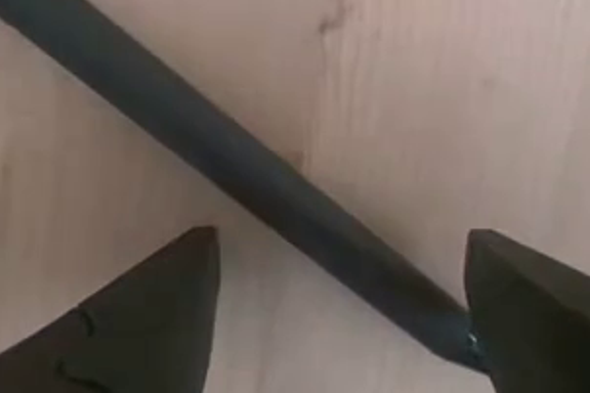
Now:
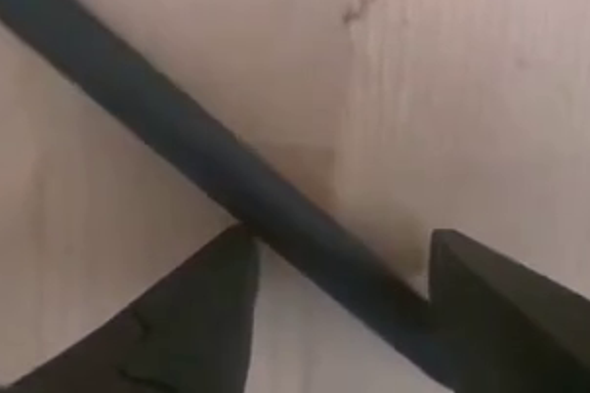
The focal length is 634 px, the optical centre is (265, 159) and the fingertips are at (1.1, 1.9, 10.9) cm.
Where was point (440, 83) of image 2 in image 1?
[409, 96]
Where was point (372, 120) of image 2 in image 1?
[341, 127]
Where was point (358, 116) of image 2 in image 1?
[328, 122]
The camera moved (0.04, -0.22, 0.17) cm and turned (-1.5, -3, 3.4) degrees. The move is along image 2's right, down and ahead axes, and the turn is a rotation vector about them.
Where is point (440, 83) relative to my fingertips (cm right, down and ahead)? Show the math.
Same point in image 1: (409, 96)
Lens distortion: small
With the camera's turn undone = (409, 96) rotated by (1.5, 3, -3.4) degrees = (440, 69)
Parallax in y = 69 - 83 = -14 px
Pixels from centre = 69 - 159 = -90 px
Depth = (focal length · move down - pixels from centre · move ahead) / parallax = (634 · (-0.22) - (-90) · 0.17) / (-14) = (-139.48 - (-15.3)) / (-14) = -124.18 / (-14) = 8.9 cm
Right of the camera = (x - centre x) · depth / focal length = (440 - 265) · 8.9 / 634 = 2.5 cm
Down from the camera = (y - centre y) · depth / focal length = (83 - 159) · 8.9 / 634 = -1.1 cm
Offset = (right, down, depth) - fingertips = (2.5, -1.1, 8.9) - (1.1, 1.9, 10.9) = (1.4, -3.0, -2.0) cm
Between the fingers? no
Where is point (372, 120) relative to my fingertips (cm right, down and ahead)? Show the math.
Same point in image 1: (341, 127)
Lens distortion: small
With the camera's turn undone = (341, 127) rotated by (1.5, 3, -3.4) degrees = (373, 105)
Parallax in y = 105 - 120 = -15 px
Pixels from centre = 105 - 159 = -54 px
Depth = (focal length · move down - pixels from centre · move ahead) / parallax = (634 · (-0.22) - (-54) · 0.17) / (-15) = (-139.48 - (-9.18)) / (-15) = -130.3 / (-15) = 8.7 cm
Right of the camera = (x - centre x) · depth / focal length = (372 - 265) · 8.7 / 634 = 1.5 cm
Down from the camera = (y - centre y) · depth / focal length = (120 - 159) · 8.7 / 634 = -0.5 cm
Offset = (right, down, depth) - fingertips = (1.5, -0.5, 8.7) - (1.1, 1.9, 10.9) = (0.4, -2.4, -2.2) cm
Between the fingers? no
